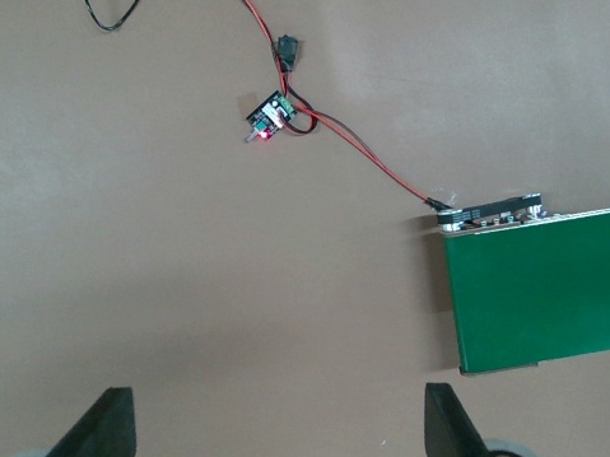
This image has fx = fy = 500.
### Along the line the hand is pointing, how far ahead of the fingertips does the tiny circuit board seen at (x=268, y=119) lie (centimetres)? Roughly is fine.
41 centimetres.

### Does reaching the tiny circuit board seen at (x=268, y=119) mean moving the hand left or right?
Left.

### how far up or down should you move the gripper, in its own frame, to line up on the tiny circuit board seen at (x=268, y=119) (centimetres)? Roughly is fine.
Up by 13 centimetres.

